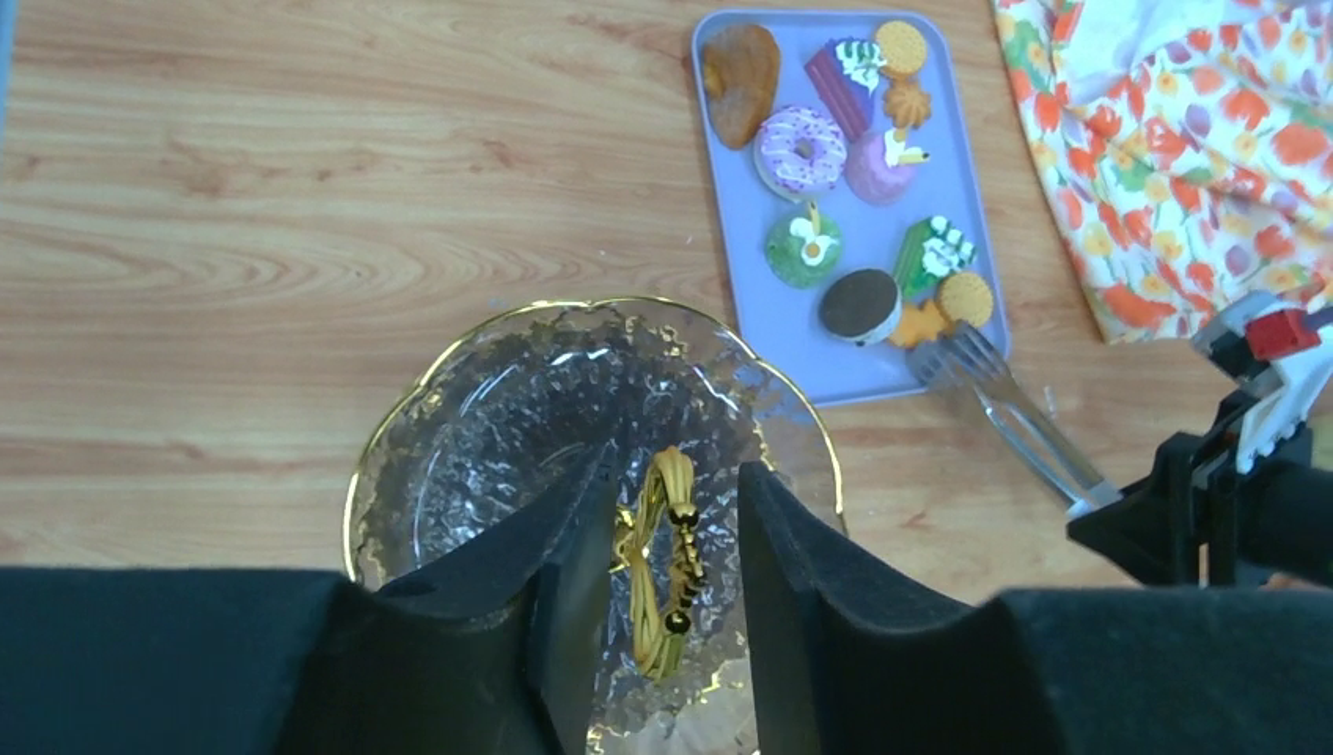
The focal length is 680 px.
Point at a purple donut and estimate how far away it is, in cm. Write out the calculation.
Location: (797, 140)
Opposite edges: (758, 133), (840, 174)
Apparent span = √((840 − 758)² + (174 − 133)²) = 92 px
True span ≈ 6.6 cm
Depth = focal length × true span ÷ apparent span = 680 × 6.6 ÷ 92 = 48.8 cm
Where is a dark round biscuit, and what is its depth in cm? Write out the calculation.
Location: (859, 302)
Opposite edges: (830, 332), (888, 274)
Apparent span = √((888 − 830)² + (332 − 274)²) = 82 px
True span ≈ 5.7 cm
Depth = focal length × true span ÷ apparent span = 680 × 5.7 ÷ 82 = 47.3 cm
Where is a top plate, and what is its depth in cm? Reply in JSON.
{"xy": [844, 373], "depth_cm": 50.5}
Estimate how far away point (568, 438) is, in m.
0.217
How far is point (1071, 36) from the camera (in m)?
0.580
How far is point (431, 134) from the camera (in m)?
0.459
